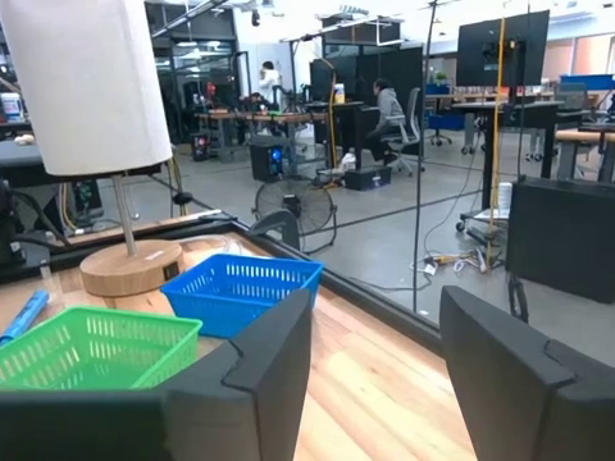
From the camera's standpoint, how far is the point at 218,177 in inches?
193.50

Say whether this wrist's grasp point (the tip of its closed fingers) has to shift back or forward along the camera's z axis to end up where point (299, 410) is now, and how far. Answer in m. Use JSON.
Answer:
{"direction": "back", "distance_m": 0.021}

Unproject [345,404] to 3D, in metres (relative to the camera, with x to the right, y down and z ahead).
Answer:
(0.033, 0.147, 0.348)

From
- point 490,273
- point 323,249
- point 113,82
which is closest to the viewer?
point 113,82

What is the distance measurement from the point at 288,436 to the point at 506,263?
258.6 cm

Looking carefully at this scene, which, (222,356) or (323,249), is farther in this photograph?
(323,249)

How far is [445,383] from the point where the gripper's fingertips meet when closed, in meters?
0.298

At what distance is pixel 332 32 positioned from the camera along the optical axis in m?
4.749

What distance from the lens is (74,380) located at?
1.330 feet

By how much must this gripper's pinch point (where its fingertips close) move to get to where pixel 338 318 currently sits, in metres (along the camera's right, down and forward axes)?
(0.019, 0.084, 0.377)

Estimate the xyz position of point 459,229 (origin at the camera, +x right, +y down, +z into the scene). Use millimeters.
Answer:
(1194, -5, 3164)

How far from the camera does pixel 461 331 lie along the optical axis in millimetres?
89

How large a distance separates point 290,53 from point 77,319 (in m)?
4.931

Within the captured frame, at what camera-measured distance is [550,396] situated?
2.29 inches

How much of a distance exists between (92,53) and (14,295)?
35.6 centimetres

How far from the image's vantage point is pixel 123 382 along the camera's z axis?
0.394 m

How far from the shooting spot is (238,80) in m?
5.057

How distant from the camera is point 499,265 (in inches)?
99.68

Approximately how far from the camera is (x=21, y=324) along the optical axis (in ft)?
1.627

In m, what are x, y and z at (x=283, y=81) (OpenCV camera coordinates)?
(-0.274, -1.799, 5.037)

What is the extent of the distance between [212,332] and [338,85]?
187.61 inches

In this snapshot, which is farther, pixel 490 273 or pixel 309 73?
pixel 309 73

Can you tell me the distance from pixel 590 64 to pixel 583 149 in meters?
2.277

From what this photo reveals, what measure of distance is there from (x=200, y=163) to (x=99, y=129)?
5190 millimetres

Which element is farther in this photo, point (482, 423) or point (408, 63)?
point (408, 63)

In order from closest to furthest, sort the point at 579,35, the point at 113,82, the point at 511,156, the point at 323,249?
the point at 113,82, the point at 323,249, the point at 511,156, the point at 579,35

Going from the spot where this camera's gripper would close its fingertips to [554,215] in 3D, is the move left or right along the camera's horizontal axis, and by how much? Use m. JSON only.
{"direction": "right", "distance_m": 1.287}
